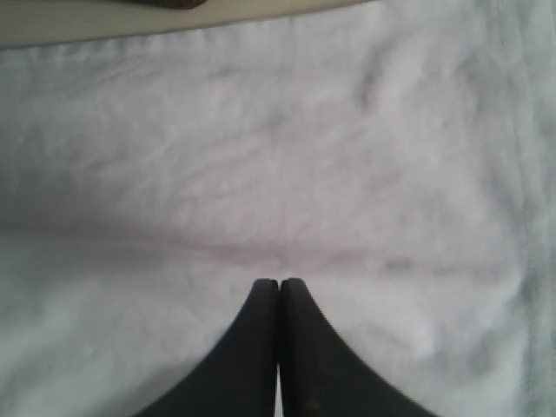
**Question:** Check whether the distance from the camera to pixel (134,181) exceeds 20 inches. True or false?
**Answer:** false

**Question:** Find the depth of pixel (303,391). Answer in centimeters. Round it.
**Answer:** about 7 centimeters

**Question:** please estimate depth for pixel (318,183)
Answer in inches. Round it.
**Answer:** about 7 inches

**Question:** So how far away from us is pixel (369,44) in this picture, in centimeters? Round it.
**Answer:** about 19 centimeters

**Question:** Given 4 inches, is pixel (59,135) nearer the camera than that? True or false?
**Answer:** false

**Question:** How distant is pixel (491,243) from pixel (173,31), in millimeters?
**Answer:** about 169 millimeters

